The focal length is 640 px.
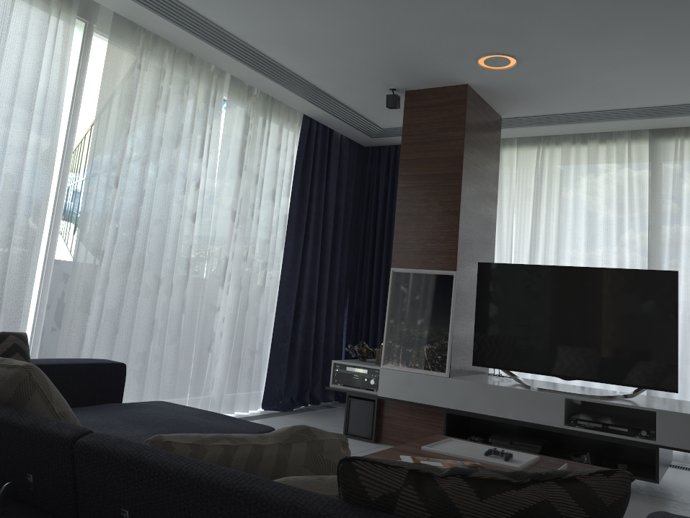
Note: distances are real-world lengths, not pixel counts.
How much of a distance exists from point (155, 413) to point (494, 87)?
314 cm

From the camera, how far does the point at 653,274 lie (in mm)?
3894

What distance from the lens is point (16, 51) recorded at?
3.40 m

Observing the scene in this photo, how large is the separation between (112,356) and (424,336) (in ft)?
6.64

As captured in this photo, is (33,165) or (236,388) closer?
(33,165)

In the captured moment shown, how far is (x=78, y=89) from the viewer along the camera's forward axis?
3.82 meters

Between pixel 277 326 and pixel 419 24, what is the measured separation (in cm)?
285

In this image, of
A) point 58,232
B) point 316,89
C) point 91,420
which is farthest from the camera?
point 316,89

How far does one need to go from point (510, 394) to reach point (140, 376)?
7.73 ft

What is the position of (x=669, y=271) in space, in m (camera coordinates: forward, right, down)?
(3.85, 1.93, 0.07)

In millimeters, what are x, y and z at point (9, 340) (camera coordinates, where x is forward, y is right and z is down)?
(2763, -1444, 346)

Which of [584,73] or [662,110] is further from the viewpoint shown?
[662,110]

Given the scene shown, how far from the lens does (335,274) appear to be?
20.2ft

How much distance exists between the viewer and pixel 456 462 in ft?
8.13

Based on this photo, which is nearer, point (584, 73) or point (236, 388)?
point (584, 73)

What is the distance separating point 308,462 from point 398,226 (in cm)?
349

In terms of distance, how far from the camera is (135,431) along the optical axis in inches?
103

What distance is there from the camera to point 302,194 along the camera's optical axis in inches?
223

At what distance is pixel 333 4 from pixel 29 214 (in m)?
2.07

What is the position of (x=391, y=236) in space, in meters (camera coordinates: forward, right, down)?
(6.31, 0.46, -0.23)

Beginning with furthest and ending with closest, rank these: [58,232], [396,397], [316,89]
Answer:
[316,89] → [396,397] → [58,232]

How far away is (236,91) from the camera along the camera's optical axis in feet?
16.0

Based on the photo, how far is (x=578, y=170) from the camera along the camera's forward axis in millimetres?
5499
